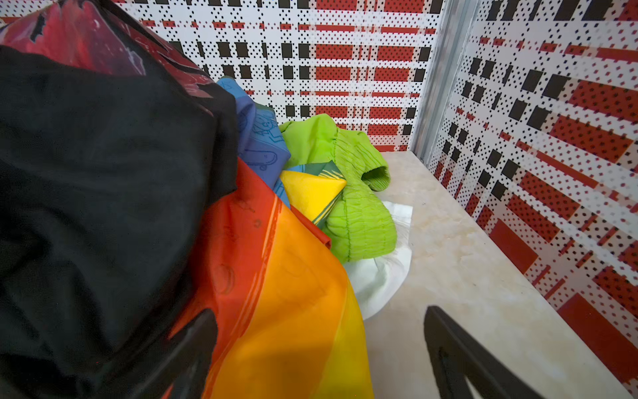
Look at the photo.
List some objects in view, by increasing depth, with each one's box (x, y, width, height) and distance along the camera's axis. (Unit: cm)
1. orange and yellow cloth: [173, 160, 200, 239]; 12.5 cm
2. blue printed cloth: [218, 76, 73, 131]; 19.0 cm
3. lime green garment: [279, 114, 118, 149]; 20.1 cm
4. white cloth: [344, 201, 68, 119]; 21.3 cm

